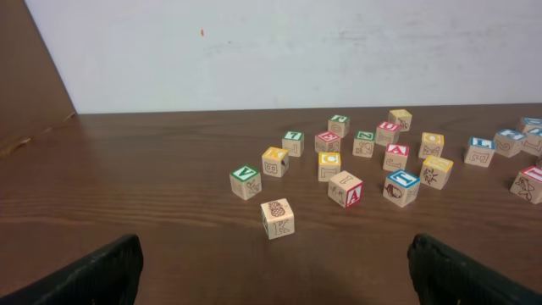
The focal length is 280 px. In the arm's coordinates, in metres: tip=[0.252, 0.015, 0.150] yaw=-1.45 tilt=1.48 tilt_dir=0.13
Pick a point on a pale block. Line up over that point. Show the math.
Pale block: at (275, 161)
Spot straight below the gripper: below the picture
Error right in the picture ≈ -0.002 m
Error up in the picture ≈ 0.263 m
Picture right, in the arm's axes = (cos(yaw), sin(yaw)) = (cos(-1.45), sin(-1.45)) = (0.121, -0.993)
Picture up, in the arm's axes = (-sin(yaw), cos(yaw)) = (0.993, 0.121)
Move = error right × picture right + error up × picture up = -0.002 × (0.121, -0.993) + 0.263 × (0.993, 0.121) = (0.261, 0.034) m
New position = tip + move = (0.252, 0.015) + (0.261, 0.034) = (0.513, 0.049) m
Distance to move = √(0.261² + 0.034²) = 0.263 m
Lined up already (within 0.02 m)? 0.263 ≥ 0.02, so no
